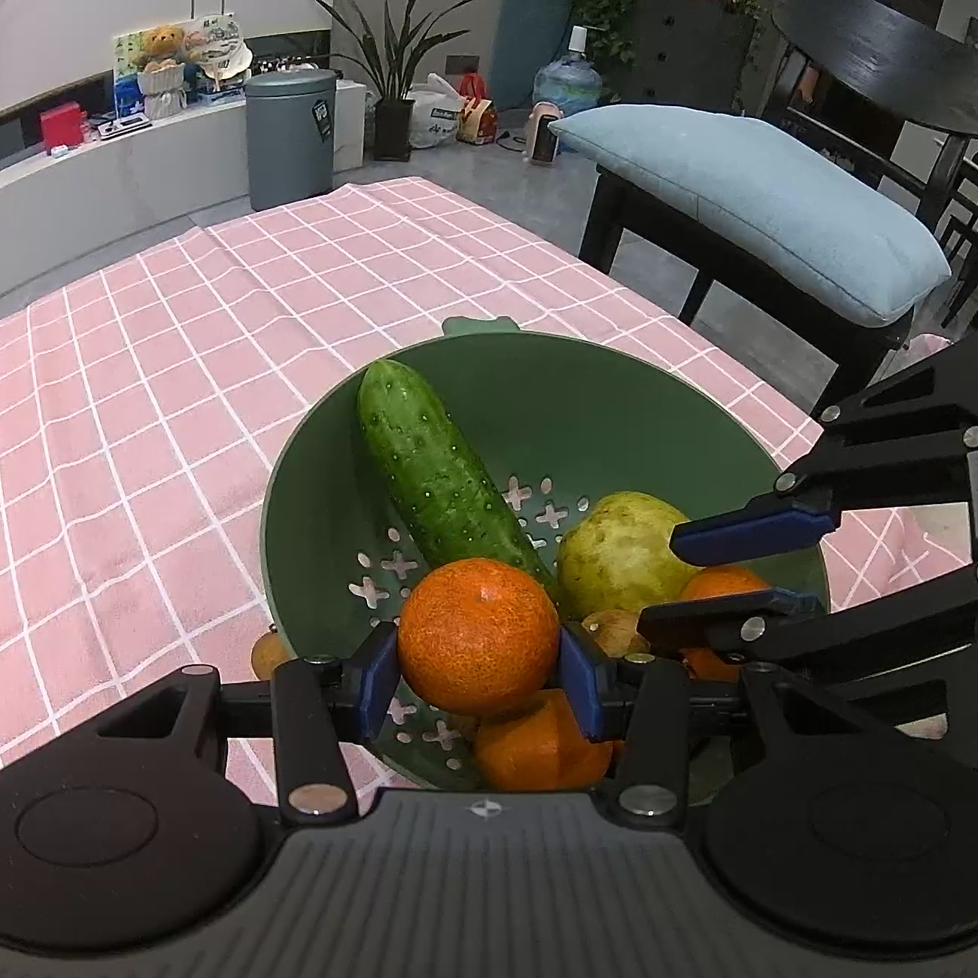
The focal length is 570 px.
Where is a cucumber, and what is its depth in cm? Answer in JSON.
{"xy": [441, 473], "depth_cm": 19.3}
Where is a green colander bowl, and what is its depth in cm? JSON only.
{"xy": [557, 353], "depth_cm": 24.1}
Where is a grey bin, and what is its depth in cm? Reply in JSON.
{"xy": [290, 135], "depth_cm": 114.9}
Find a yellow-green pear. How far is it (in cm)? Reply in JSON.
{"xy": [614, 548], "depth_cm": 20.2}
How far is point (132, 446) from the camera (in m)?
0.27
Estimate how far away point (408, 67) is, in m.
1.44
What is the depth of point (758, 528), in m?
0.15
